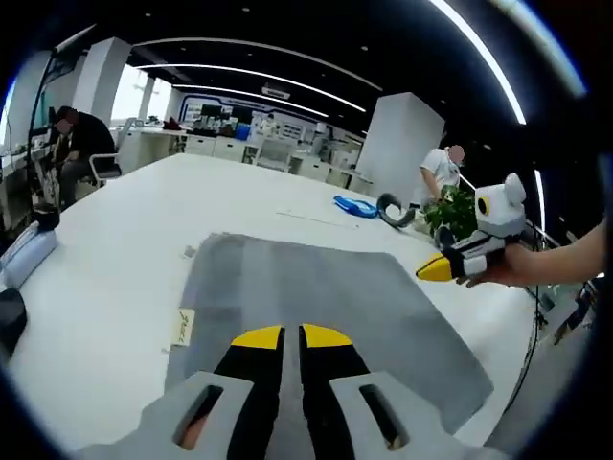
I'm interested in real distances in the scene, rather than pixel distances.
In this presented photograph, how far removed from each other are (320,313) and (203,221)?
0.811 feet

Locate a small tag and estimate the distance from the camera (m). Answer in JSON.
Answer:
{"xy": [180, 328], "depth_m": 0.145}

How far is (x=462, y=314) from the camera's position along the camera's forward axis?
290 millimetres

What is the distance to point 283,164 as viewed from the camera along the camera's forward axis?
2.60 meters

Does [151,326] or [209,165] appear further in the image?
[209,165]

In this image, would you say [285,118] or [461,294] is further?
[285,118]

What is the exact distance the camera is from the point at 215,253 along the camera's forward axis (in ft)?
0.86

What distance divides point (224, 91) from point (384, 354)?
280.78 inches

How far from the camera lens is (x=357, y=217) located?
67.6cm

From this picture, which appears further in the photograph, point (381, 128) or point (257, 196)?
point (381, 128)

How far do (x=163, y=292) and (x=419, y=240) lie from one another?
2.631ft

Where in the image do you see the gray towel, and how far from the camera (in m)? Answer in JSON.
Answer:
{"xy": [306, 292], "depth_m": 0.250}

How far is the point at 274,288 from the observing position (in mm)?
239

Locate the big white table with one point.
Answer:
(115, 249)

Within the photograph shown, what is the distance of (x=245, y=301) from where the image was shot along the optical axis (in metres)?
0.20

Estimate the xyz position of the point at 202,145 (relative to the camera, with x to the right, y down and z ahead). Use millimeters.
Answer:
(-1248, -1133, 2226)

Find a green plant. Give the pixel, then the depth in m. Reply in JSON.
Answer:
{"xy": [458, 213], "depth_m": 0.630}

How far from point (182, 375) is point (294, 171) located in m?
2.81

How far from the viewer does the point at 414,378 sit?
15.3 cm

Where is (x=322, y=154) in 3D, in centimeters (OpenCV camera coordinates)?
(39.8, -138.8, 339.8)

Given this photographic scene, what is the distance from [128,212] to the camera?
10.48 inches
